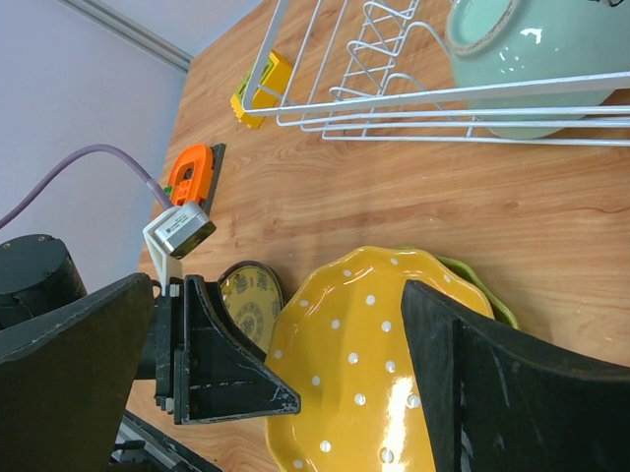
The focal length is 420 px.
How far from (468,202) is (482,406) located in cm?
26.5

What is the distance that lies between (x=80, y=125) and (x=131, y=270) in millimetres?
294

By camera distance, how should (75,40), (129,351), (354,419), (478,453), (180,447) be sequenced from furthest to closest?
(75,40), (180,447), (354,419), (129,351), (478,453)

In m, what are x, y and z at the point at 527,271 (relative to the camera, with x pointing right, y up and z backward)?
(0.139, -0.024, -0.285)

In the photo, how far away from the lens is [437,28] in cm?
40.7

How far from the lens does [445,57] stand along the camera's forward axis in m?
0.389

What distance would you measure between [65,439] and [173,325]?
0.206 meters

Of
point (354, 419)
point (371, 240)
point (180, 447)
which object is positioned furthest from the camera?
point (180, 447)

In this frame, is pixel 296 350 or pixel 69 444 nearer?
pixel 69 444

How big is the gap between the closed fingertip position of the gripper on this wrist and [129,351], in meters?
0.052

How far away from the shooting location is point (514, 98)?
239mm

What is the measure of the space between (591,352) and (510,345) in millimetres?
205

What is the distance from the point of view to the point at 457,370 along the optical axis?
98 mm

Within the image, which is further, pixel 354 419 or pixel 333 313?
pixel 333 313

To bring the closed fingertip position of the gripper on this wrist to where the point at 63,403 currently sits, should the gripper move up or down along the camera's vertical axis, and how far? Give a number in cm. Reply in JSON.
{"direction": "down", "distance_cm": 2.0}

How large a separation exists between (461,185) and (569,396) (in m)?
0.298

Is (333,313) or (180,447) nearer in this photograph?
(333,313)

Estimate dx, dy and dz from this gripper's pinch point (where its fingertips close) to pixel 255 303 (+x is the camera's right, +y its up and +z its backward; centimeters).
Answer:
(-5.3, -5.8, -32.2)

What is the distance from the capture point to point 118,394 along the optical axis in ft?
0.391

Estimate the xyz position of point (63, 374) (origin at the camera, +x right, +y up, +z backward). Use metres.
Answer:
(-0.056, -0.031, -0.091)

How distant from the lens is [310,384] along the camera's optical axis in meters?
0.339

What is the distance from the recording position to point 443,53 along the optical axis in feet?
1.286

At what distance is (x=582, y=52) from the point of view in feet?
0.720

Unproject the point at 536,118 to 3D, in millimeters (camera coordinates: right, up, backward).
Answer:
(129, 69, -251)

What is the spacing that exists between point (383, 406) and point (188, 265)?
42.7cm

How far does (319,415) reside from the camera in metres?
0.325

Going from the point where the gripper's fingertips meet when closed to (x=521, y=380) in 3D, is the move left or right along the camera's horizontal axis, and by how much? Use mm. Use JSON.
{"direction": "right", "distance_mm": 48}
